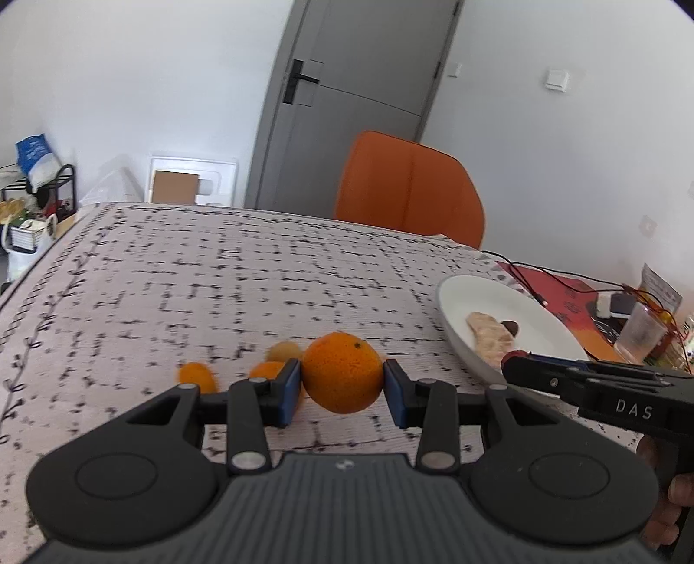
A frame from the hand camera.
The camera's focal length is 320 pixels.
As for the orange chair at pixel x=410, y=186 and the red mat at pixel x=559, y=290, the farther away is the orange chair.
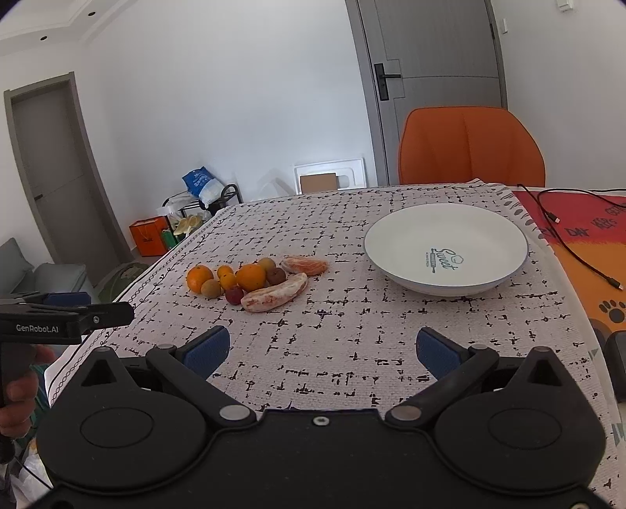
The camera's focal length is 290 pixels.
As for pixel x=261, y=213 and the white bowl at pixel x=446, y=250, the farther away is pixel x=261, y=213.
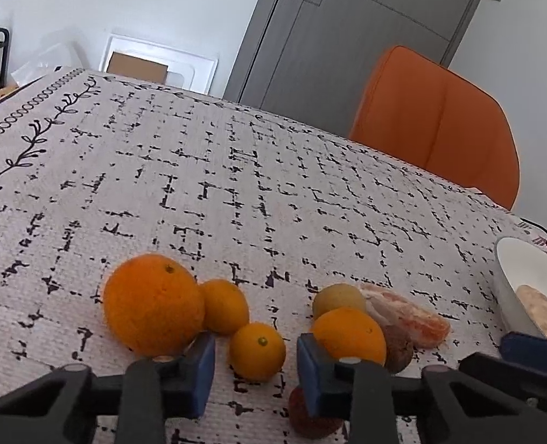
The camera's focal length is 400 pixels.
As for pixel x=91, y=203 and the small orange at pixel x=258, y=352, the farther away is pixel x=91, y=203.
